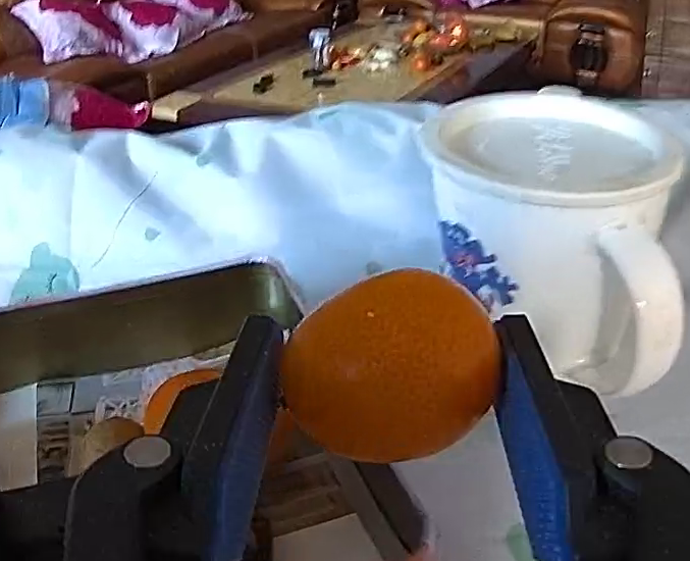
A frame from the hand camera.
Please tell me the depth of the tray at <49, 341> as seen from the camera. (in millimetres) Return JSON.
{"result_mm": 238}
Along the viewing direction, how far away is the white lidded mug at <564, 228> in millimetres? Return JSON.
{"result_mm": 189}
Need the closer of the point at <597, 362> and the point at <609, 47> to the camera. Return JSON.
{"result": "point at <597, 362>"}
